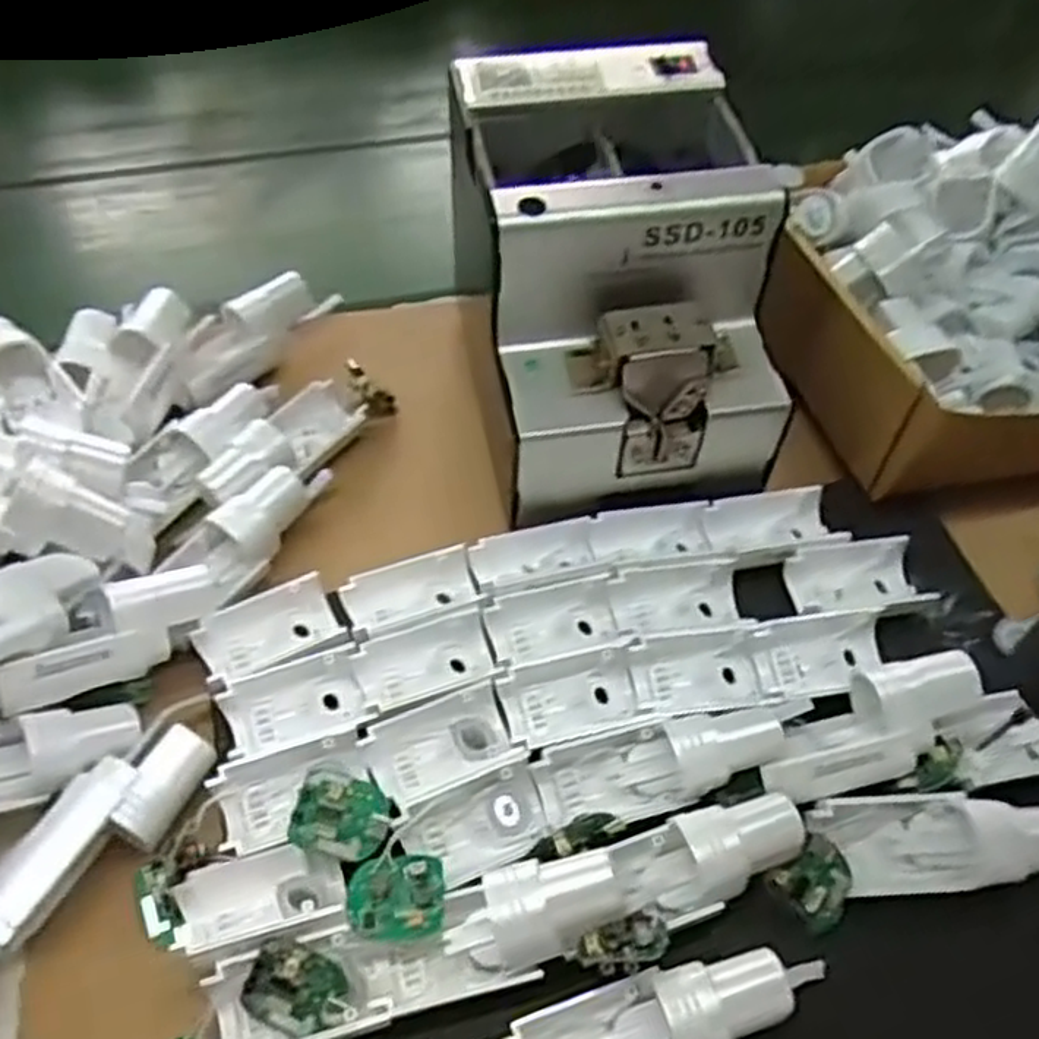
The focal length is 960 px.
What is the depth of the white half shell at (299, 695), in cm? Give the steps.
Endpoints: (227, 723), (358, 683)
Actual size: about 5.5 cm
Size in the image = sqrt((358 - 227)^2 + (723 - 683)^2) = 137 px
Depth = focal length * actual size / size in the image = 960 * 5.5 / 137 = 38.5 cm
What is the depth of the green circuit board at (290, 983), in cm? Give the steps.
Endpoints: (240, 992), (351, 992)
Actual size: about 3.7 cm
Size in the image = 351 - 240 = 111 px
Depth = focal length * actual size / size in the image = 960 * 3.7 / 111 = 32.0 cm
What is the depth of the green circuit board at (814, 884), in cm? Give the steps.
Endpoints: (782, 865), (837, 925)
Actual size: about 2.9 cm
Size in the image = sqrt((837 - 782)^2 + (925 - 865)^2) = 81 px
Depth = focal length * actual size / size in the image = 960 * 2.9 / 81 = 34.4 cm
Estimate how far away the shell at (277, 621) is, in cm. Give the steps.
Endpoints: (198, 656), (330, 605)
Actual size: about 6.0 cm
Size in the image = sqrt((330 - 198)^2 + (656 - 605)^2) = 142 px
Depth = focal length * actual size / size in the image = 960 * 6.0 / 142 = 40.6 cm
